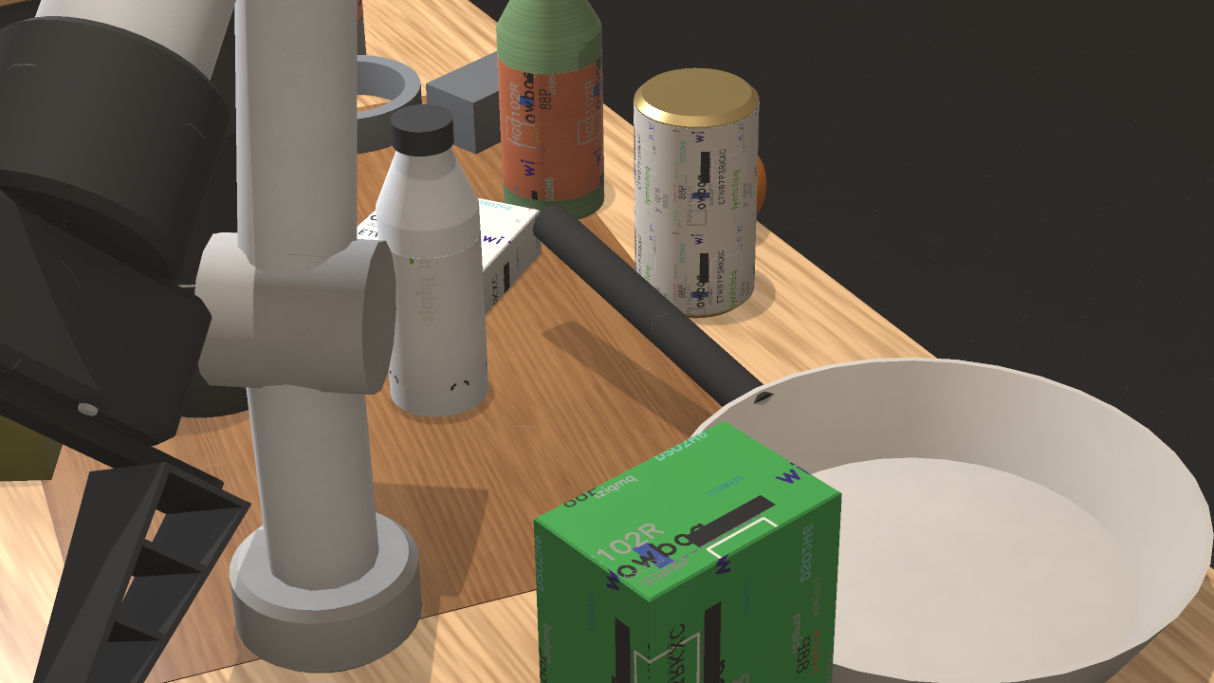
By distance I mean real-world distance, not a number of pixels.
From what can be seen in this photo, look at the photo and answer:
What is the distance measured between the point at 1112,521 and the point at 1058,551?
0.106ft

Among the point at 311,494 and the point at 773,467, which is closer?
the point at 773,467

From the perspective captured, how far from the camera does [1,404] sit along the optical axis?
0.549 metres

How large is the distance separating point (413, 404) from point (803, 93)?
6.615 ft

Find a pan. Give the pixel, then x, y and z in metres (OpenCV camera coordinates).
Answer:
(954, 500), at (0.165, 0.076, 1.037)

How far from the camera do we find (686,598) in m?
0.742

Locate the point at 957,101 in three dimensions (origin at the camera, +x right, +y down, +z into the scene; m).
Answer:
(0.486, -0.332, 3.025)

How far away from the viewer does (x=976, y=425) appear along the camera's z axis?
1.062 meters

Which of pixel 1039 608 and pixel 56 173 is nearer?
pixel 56 173

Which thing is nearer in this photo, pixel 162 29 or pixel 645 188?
pixel 162 29

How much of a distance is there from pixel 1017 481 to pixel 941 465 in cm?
3.7

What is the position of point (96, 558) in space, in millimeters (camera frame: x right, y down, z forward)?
(-133, 56, 567)

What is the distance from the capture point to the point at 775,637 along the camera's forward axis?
78.8 cm

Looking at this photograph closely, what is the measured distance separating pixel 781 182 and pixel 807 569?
207.5cm

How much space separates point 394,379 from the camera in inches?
43.79

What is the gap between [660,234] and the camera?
1.162m

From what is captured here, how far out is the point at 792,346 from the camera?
3.816 ft

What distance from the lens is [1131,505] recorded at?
3.305 ft
